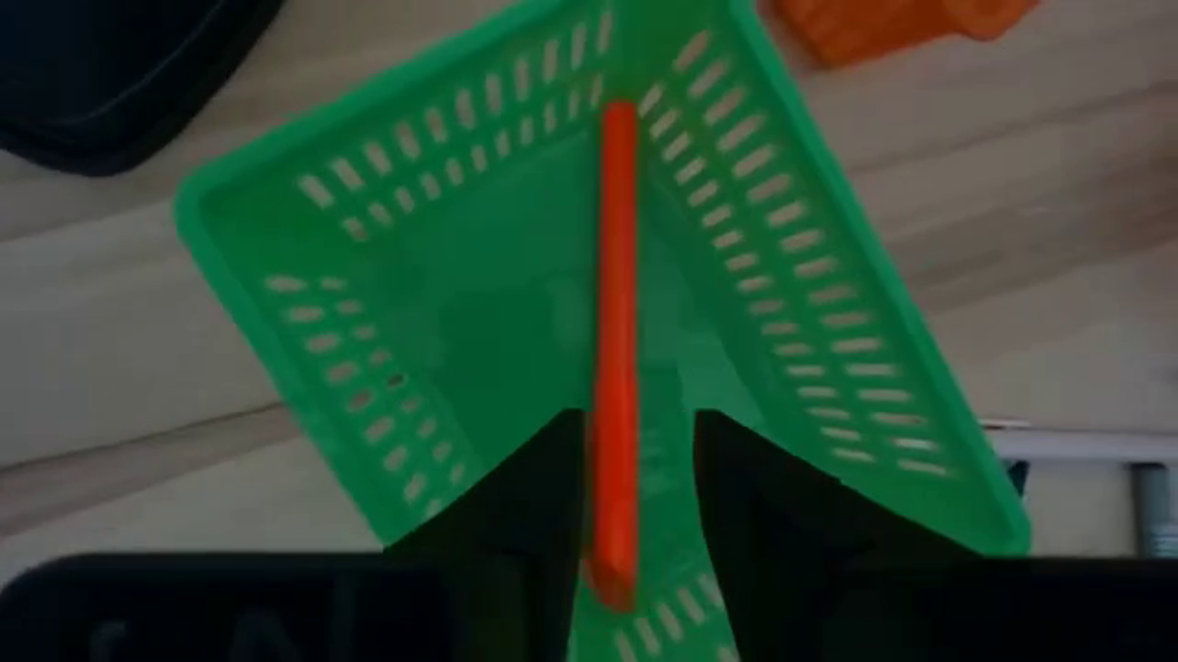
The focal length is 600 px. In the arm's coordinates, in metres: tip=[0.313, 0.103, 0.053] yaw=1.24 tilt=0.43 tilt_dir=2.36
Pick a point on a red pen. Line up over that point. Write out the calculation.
Red pen: pixel (617, 350)
Going straight down, the gripper lands at: (622, 428)
Offset right in the picture ≈ 0.000 m
Offset up in the picture ≈ 0.017 m
Picture right, in the arm's axes = (cos(yaw), sin(yaw)) = (cos(1.24), sin(1.24)) = (0.325, 0.946)
Picture up, in the arm's axes = (-sin(yaw), cos(yaw)) = (-0.946, 0.325)
Move = offset right × picture right + offset up × picture up = 0.000 × (0.325, 0.946) + 0.017 × (-0.946, 0.325) = (-0.016, 0.006) m
Goal = tip + move = (0.313, 0.103) + (-0.016, 0.006) = (0.297, 0.109) m
Length of the move = √((-0.016)² + 0.006²) = 0.017 m
Lined up before moving (within 0.02 m)? 0.017 < 0.02, so yes
